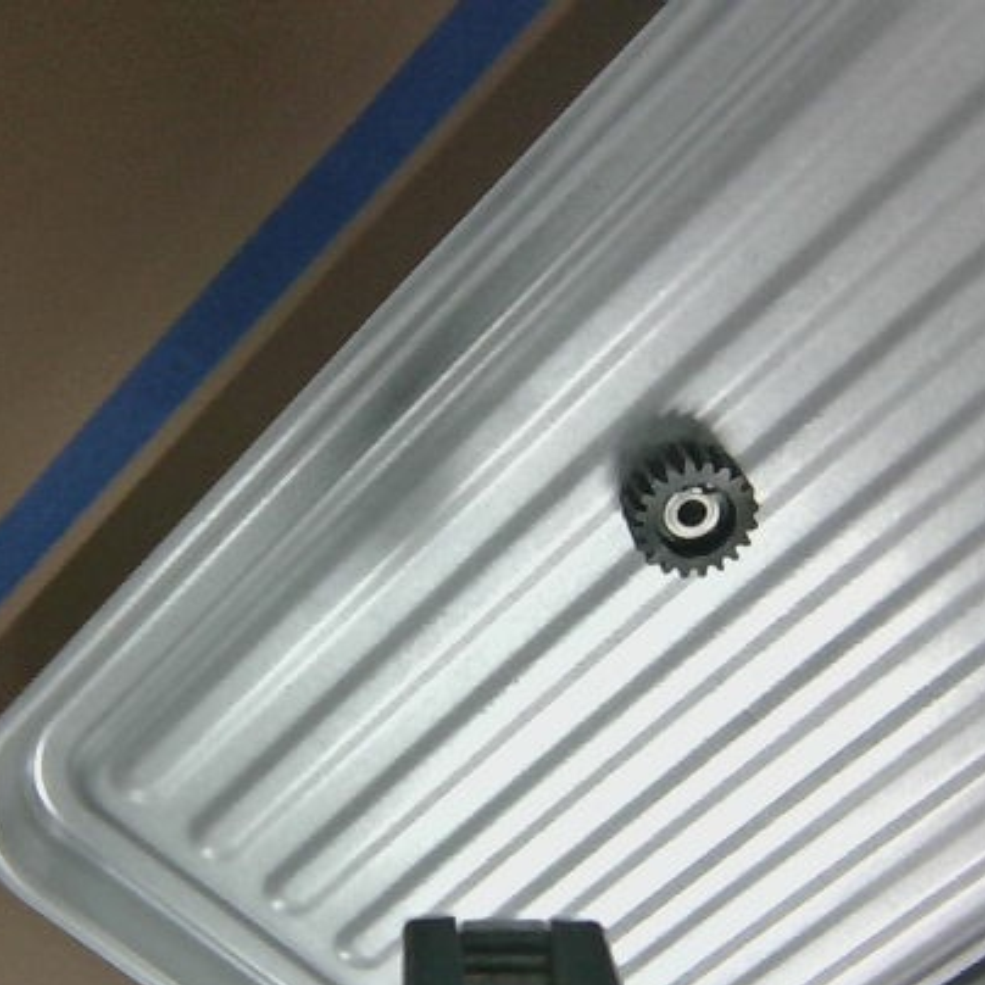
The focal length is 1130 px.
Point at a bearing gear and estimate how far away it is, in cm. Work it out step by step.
Location: (688, 501)
Endpoints: (636, 546), (740, 472)
Size in pixels = √((740 − 636)² + (546 − 472)²) = 128 px
Real size ≈ 2.1 cm
Distance from the camera = focal length × real size / size in pixels = 1130 × 2.1 / 128 = 18.5 cm
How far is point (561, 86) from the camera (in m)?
0.18
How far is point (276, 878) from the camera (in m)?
0.24
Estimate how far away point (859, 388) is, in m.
0.19
